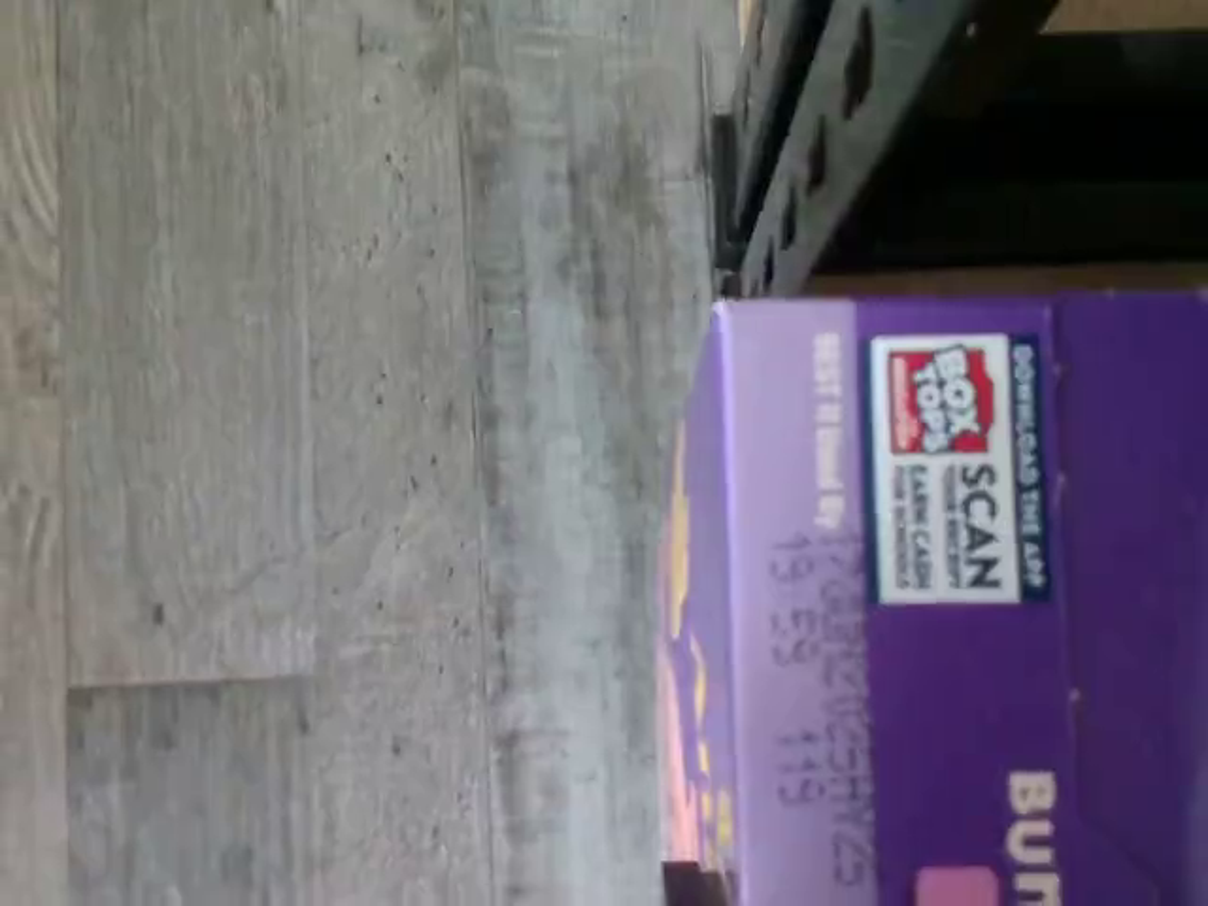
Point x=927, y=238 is 13 cm above the floor.
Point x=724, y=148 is 2 cm above the floor.
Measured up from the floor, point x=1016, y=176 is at 13 cm.
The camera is 39 cm above the floor.
